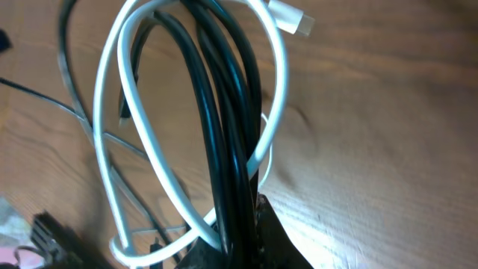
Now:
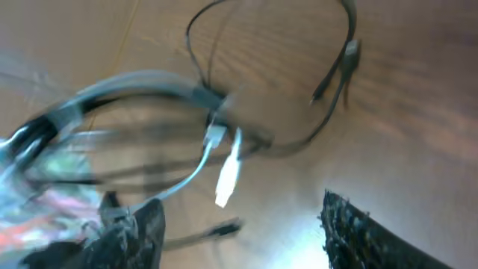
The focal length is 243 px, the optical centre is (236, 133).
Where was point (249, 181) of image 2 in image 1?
[173, 143]
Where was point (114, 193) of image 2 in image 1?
[45, 212]
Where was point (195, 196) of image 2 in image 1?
[130, 177]
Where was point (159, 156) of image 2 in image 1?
[86, 156]
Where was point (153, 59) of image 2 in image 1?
[54, 64]
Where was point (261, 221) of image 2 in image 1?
[191, 172]
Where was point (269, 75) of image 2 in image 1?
[170, 49]
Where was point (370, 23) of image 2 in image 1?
out of view
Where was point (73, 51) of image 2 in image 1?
out of view
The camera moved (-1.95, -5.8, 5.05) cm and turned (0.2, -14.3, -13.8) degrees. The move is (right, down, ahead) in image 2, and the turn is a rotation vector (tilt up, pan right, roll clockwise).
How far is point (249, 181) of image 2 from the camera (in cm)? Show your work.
Match in image 1: (173, 143)
Lens distortion: small
Corrected for the turn = (173, 143) rotated by (-0.2, 14.3, 13.8) degrees = (234, 136)
Parallax in y = 136 − 181 = -45 px
Pixels from centre = 136 − 133 = 3 px
Depth = (focal length × move down − pixels from centre × move ahead) / parallax = (243 × (-5.8) − 3 × 5.05) / (-45) = (-1409.4 − 15.15) / (-45) = -1424.55 / (-45) = 31.7 cm
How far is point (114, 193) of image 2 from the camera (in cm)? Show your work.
Match in image 1: (45, 212)
Lens distortion: small
Corrected for the turn = (45, 212) rotated by (-0.2, 14.3, 13.8) degrees = (117, 167)
Parallax in y = 167 − 193 = -26 px
Pixels from centre = 167 − 133 = 34 px
Depth = (focal length × move down − pixels from centre × move ahead) / parallax = (243 × (-5.8) − 34 × 5.05) / (-26) = (-1409.4 − 171.7) / (-26) = -1581.1 / (-26) = 60.8 cm
